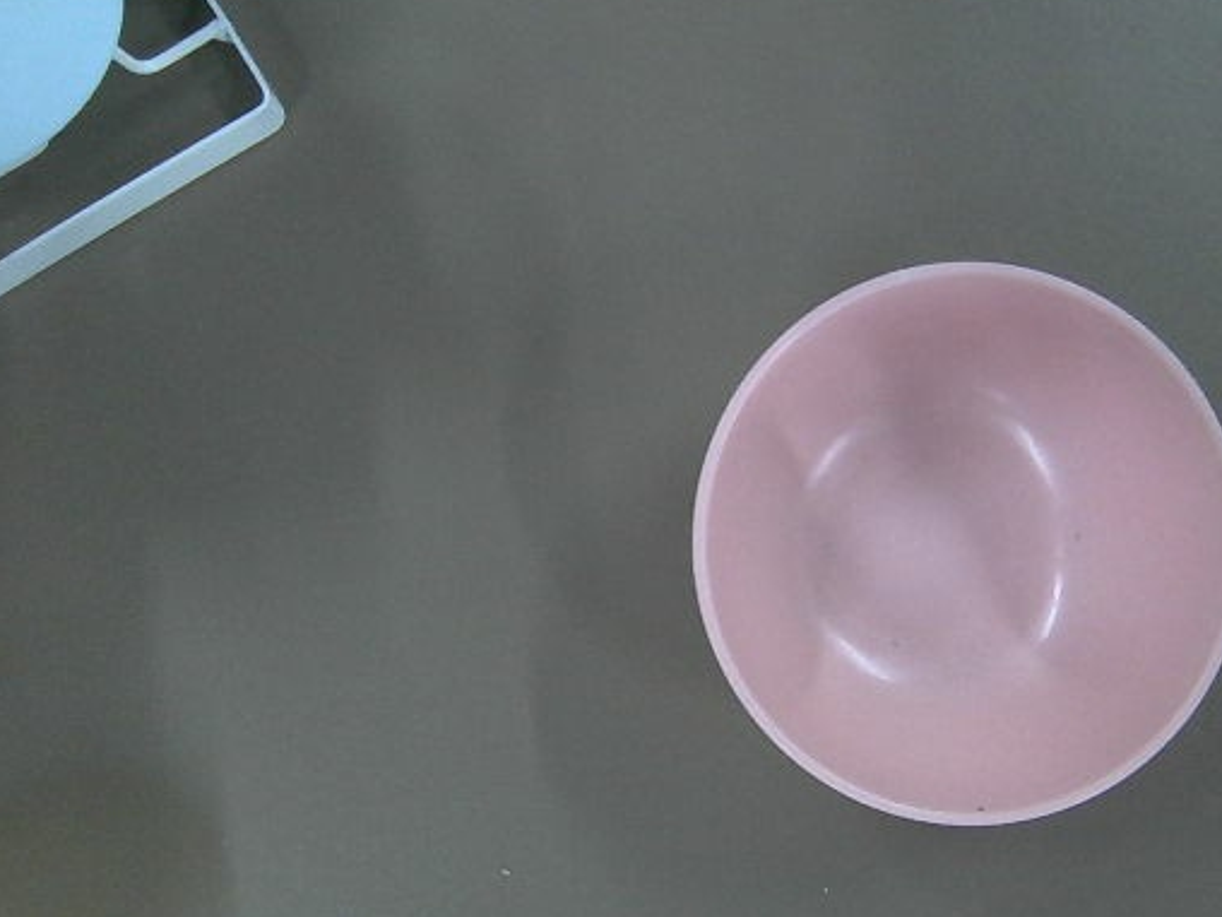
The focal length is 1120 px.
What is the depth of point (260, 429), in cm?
31.3
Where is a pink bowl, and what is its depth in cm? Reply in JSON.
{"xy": [968, 511], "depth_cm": 32.1}
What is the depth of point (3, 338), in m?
0.310
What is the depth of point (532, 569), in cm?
31.7
